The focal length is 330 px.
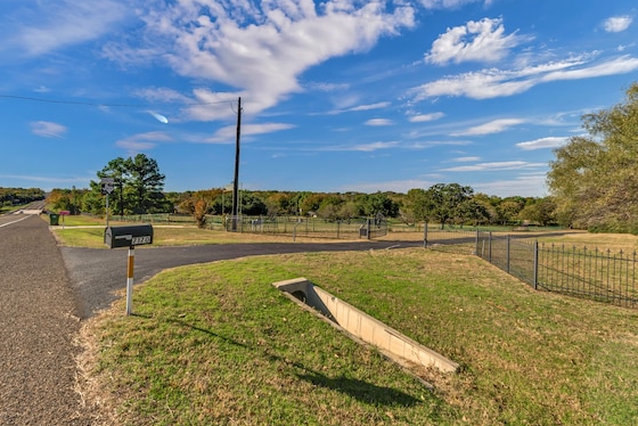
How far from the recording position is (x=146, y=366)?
132 inches

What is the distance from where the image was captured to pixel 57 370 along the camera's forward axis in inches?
127

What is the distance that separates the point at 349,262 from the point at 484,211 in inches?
2062

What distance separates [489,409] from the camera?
11.9ft

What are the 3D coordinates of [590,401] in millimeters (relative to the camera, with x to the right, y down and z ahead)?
(3072, 2133, 3848)

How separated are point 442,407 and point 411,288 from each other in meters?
4.41

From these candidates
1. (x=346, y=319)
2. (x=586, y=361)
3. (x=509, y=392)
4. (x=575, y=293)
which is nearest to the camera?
(x=509, y=392)

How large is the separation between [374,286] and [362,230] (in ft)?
51.6

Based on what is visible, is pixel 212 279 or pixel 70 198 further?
pixel 70 198

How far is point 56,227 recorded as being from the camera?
2282 centimetres

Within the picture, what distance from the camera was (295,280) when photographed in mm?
7265

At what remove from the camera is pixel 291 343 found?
4.42m

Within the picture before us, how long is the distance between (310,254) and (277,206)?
208 ft

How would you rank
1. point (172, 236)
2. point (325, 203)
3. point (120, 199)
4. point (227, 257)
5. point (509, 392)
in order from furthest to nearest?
1. point (325, 203)
2. point (120, 199)
3. point (172, 236)
4. point (227, 257)
5. point (509, 392)

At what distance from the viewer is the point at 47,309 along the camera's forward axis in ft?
16.1

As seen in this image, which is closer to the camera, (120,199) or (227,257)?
(227,257)

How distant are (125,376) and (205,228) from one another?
2602cm

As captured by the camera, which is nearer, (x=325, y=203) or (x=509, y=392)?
(x=509, y=392)

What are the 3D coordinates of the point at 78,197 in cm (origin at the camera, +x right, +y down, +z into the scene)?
(-5695, -361, 7549)

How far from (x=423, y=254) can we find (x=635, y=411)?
393 inches

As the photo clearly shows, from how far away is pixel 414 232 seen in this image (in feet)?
98.3

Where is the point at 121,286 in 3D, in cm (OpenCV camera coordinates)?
(-396, 147, 647)

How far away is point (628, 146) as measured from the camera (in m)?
11.7
